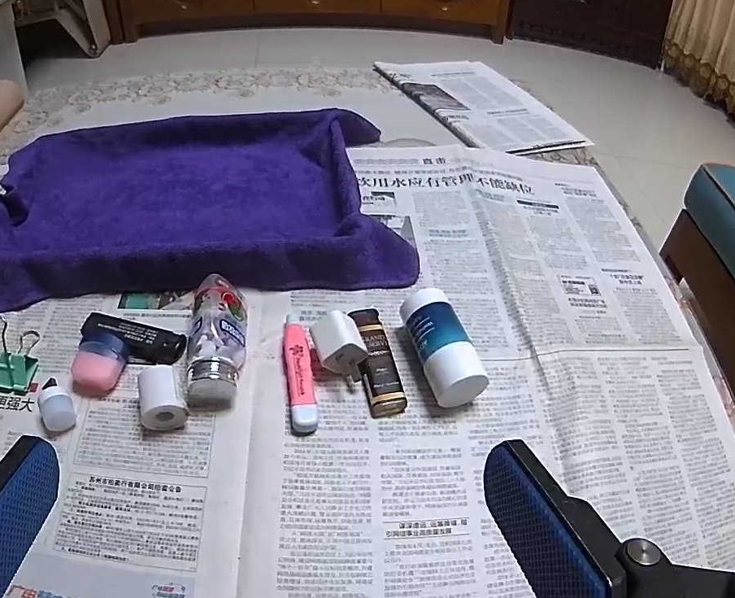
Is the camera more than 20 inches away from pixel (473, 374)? No
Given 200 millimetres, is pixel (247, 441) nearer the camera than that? No
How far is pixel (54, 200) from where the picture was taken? 41.7 centimetres
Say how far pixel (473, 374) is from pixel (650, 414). 15.5 centimetres
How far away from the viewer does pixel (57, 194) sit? 42.6 centimetres
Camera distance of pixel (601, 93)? 189.3 centimetres
